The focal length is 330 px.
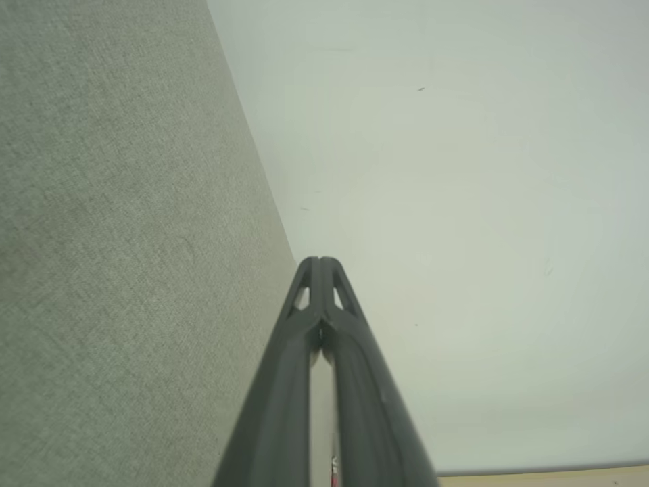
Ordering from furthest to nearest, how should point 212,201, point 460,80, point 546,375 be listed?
1. point 546,375
2. point 460,80
3. point 212,201

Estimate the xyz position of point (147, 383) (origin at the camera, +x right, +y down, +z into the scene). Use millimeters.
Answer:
(-98, 77, 172)

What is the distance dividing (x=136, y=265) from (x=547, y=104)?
2.093 feet

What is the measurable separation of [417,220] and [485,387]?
0.548 meters

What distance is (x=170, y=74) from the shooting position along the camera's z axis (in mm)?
243

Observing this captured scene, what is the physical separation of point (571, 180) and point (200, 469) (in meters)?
0.673

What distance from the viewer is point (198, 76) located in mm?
293

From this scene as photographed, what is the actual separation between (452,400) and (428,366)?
0.485ft

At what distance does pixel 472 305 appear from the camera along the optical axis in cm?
77.9

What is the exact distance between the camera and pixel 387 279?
0.753 metres

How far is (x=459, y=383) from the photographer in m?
0.900

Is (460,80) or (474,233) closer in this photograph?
(460,80)

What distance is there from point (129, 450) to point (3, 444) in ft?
0.202

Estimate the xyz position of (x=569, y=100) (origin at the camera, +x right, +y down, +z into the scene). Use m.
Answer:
(0.381, -0.223, 0.524)

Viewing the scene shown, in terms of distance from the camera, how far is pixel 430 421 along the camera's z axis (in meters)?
1.016

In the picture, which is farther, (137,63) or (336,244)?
(336,244)

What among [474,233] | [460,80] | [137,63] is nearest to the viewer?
[137,63]

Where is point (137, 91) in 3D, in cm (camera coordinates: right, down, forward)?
(-11.6, -9.5, 20.0)

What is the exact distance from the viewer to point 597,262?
0.647 metres

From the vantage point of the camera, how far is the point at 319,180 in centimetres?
64.0

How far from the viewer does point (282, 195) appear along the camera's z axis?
0.656 meters

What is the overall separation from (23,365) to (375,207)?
603 mm

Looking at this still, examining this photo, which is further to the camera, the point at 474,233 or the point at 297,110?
the point at 474,233
